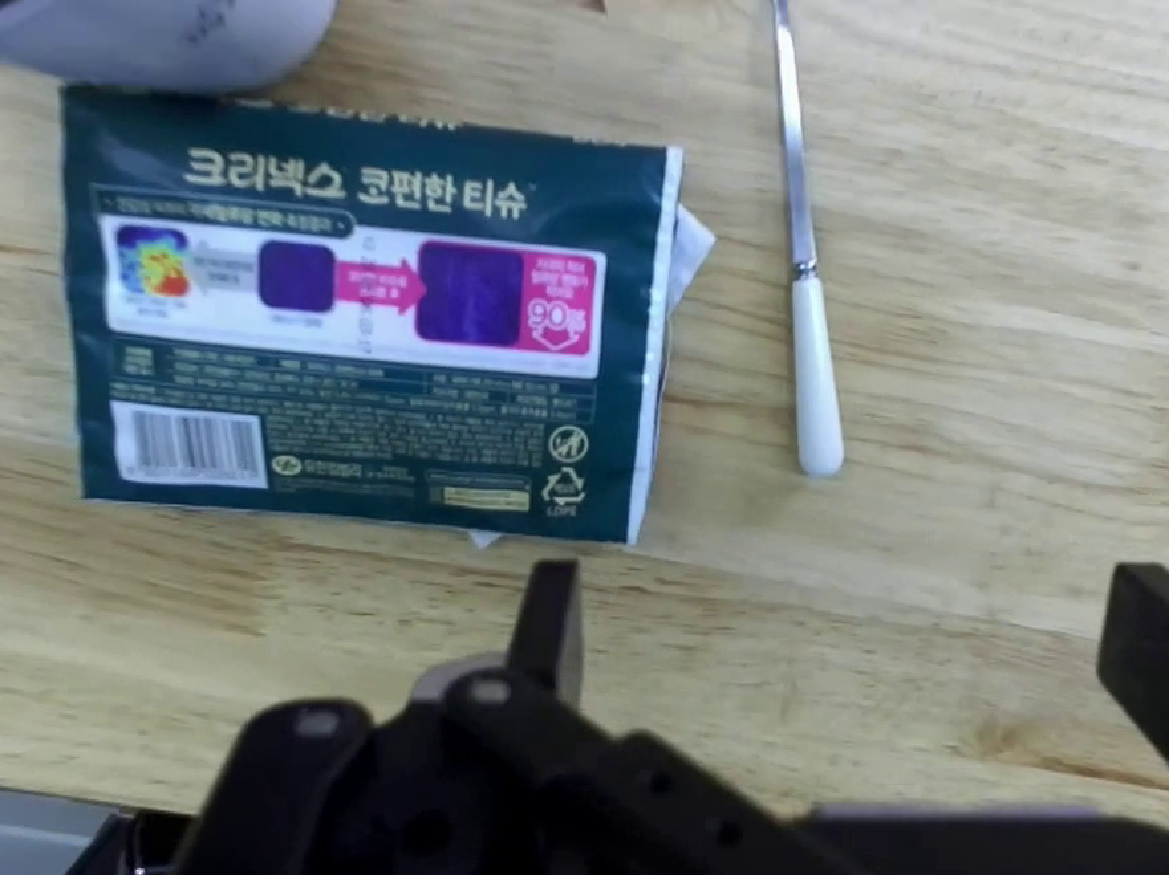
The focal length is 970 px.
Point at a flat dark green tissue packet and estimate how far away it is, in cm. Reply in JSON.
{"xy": [369, 444], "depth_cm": 27.1}
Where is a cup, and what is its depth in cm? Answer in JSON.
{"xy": [171, 41], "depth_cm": 20.1}
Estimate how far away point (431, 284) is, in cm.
25.6
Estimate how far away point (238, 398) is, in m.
0.263
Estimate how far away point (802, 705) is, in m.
0.333
